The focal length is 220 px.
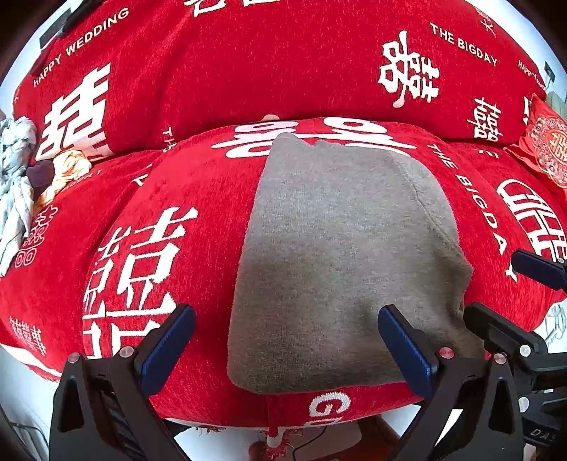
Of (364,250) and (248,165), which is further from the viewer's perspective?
(248,165)

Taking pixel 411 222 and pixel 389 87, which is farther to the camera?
pixel 389 87

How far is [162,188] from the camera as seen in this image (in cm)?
30.0

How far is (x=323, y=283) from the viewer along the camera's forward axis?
5.51 inches

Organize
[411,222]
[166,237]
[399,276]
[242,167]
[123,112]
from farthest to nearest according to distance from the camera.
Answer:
1. [123,112]
2. [242,167]
3. [166,237]
4. [411,222]
5. [399,276]

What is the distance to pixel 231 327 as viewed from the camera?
0.130 m

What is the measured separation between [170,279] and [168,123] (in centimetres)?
41.8

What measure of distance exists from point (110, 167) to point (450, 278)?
2.197 feet

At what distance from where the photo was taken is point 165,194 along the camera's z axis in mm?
285

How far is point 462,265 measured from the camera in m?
0.134

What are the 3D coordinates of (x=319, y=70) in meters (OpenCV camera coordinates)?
(0.069, -0.354, 0.345)

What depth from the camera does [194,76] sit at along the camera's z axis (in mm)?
335

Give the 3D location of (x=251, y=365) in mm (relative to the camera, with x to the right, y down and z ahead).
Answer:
(-19, 70, 110)

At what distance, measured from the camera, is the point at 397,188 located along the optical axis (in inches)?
7.61

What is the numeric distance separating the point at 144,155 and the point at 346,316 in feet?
1.885

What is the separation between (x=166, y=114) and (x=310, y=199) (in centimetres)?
44.9

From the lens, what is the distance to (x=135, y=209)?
0.283 meters

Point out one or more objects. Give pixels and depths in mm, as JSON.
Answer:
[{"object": "red sofa cushion", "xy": [198, 199], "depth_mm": 266}, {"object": "red printed seat cushion", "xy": [177, 199], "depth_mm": 272}, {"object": "folded grey knit garment", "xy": [340, 255], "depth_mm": 152}, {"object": "red printed back cushion", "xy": [248, 71], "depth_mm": 340}]
